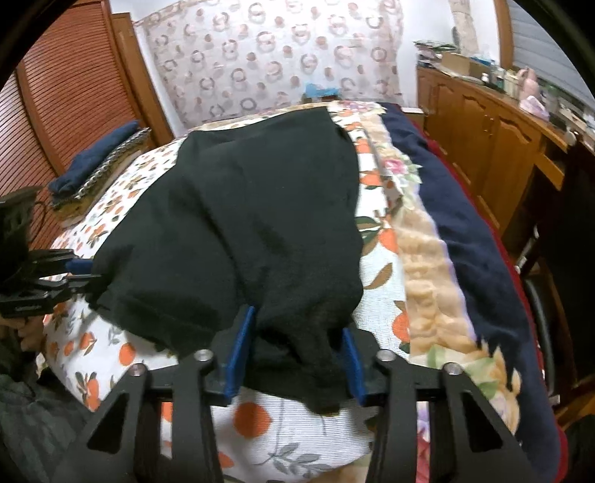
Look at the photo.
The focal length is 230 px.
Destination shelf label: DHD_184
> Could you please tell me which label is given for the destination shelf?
DHD_184
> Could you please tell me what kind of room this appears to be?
A bedroom
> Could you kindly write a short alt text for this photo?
Gripper jaws with blue pads hold a piece of black cloth over a bed, with another gripper reaching in from the left.
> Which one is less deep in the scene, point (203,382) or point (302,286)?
Point (203,382).
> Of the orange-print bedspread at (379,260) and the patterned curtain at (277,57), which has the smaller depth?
The orange-print bedspread.
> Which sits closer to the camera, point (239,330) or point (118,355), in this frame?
Point (239,330).
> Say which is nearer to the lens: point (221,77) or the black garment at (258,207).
The black garment at (258,207).
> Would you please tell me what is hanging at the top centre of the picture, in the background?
It is a pale curtain printed with a pattern of rings.
